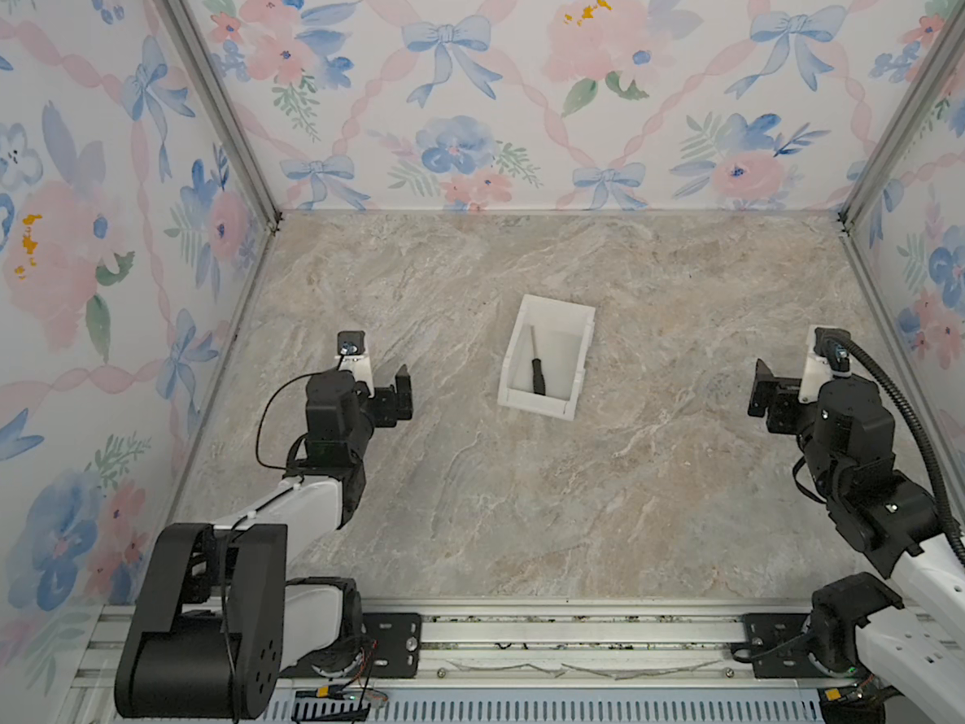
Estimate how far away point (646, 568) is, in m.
0.820
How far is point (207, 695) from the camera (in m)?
0.408
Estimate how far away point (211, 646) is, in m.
0.423
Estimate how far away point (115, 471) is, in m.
0.802
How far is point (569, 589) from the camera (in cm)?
79.9
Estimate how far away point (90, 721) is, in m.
0.707
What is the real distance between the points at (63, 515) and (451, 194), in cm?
78.6
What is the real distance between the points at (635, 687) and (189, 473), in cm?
71.4
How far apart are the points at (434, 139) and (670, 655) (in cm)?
88.6
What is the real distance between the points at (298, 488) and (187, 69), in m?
0.718
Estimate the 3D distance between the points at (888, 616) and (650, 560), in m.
0.283
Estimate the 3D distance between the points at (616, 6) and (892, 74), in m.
0.486
